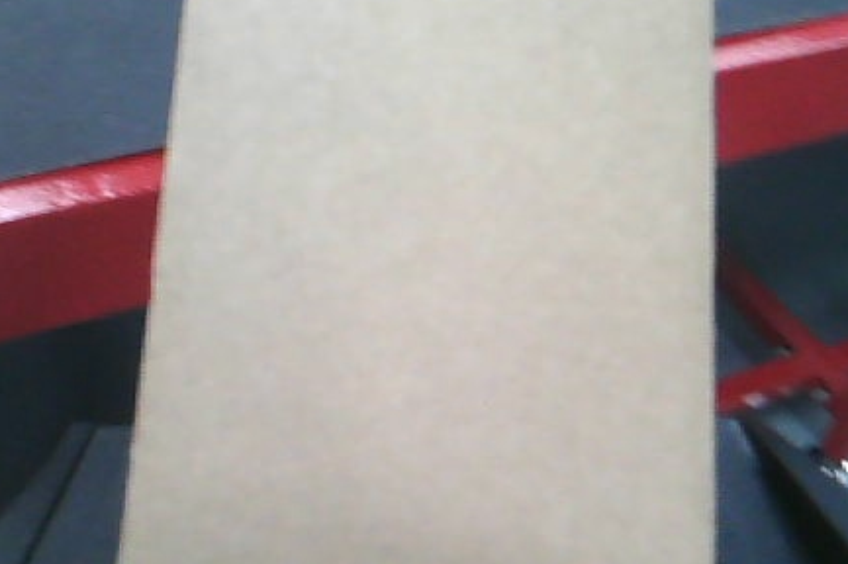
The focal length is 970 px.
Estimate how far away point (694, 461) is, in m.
0.076
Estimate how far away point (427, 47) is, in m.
0.078
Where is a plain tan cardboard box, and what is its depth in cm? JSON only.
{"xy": [422, 498], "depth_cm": 7.1}
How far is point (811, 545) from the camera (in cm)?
8.4
